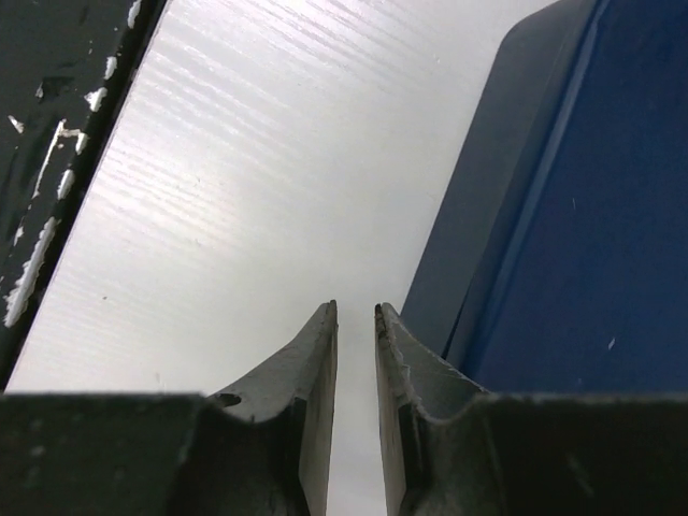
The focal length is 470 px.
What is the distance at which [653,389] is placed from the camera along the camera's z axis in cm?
15.7

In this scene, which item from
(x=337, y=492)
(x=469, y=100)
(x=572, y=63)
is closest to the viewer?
(x=572, y=63)

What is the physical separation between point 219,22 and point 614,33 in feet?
0.43

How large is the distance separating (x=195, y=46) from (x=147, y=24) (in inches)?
0.68

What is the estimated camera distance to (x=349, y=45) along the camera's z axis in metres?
0.18

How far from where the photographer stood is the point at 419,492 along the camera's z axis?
61 millimetres

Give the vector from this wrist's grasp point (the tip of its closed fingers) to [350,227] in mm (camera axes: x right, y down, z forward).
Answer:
(-1, -30, 47)

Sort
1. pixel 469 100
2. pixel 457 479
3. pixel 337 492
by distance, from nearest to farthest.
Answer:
pixel 457 479 < pixel 469 100 < pixel 337 492

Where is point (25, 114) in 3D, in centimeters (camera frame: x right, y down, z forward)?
(-11.4, -5.1, 16.9)

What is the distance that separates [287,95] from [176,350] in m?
0.12

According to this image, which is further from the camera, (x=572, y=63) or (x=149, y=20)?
(x=149, y=20)

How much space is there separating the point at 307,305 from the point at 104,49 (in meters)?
0.12

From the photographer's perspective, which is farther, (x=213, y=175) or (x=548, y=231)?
(x=213, y=175)

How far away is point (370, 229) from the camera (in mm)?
198

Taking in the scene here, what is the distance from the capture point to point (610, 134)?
0.441 feet

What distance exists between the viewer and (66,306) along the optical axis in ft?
0.62

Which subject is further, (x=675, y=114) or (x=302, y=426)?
(x=675, y=114)

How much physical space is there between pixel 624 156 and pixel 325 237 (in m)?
0.11

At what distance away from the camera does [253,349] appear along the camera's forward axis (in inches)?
7.98

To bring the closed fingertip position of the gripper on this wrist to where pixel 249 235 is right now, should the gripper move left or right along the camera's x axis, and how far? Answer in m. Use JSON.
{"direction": "left", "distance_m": 0.042}

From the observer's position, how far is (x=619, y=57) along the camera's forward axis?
0.13 m

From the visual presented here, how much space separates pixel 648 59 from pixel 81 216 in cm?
20.0

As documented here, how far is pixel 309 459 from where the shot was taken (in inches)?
2.90

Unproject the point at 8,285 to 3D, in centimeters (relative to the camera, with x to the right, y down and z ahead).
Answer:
(-12.9, 1.1, 18.2)

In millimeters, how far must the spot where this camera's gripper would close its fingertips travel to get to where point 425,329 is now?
36

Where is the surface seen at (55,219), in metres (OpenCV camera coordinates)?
(-0.109, -0.014, 0.179)

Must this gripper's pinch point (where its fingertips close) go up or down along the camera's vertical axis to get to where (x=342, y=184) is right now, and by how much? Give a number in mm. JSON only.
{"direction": "up", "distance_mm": 48}
